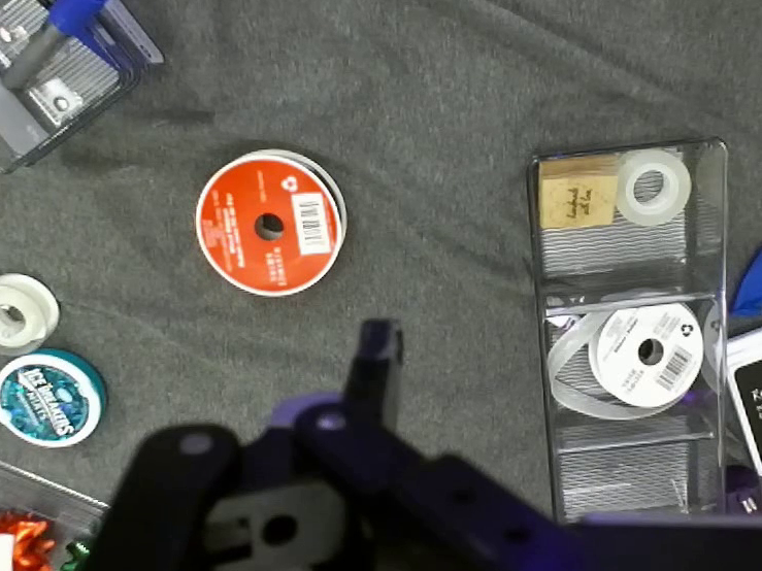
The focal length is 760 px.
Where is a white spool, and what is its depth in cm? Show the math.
Pixel: (650, 212)
Edge pixels: (654, 149), (654, 226)
Size in pixels = 226 - 149 = 77 px
True size ≈ 5.4 cm
Depth = focal length × true size / size in pixels = 760 × 5.4 / 77 = 53.3 cm
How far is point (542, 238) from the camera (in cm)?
54.5
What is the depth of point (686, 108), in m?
0.521
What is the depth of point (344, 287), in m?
0.559
